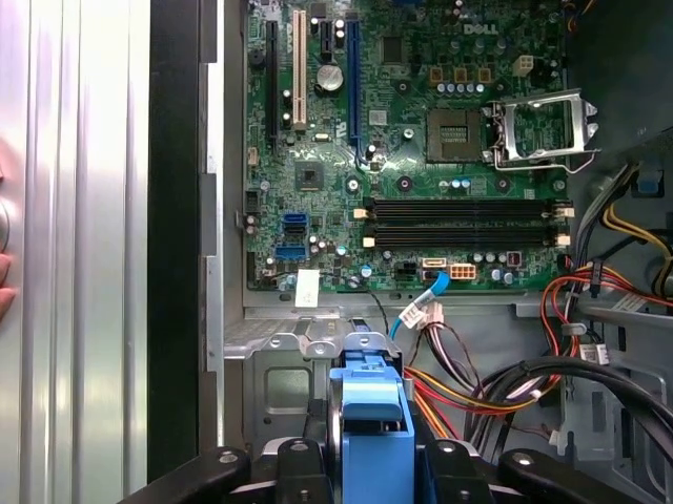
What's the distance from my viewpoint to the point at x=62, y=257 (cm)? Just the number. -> 32.8
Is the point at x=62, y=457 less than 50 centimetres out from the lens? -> Yes.
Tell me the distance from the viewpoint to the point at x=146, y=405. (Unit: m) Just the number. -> 0.152
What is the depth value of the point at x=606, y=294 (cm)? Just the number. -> 28.2
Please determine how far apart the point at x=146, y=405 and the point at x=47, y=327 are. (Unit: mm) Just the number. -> 235
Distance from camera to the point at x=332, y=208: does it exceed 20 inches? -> No.
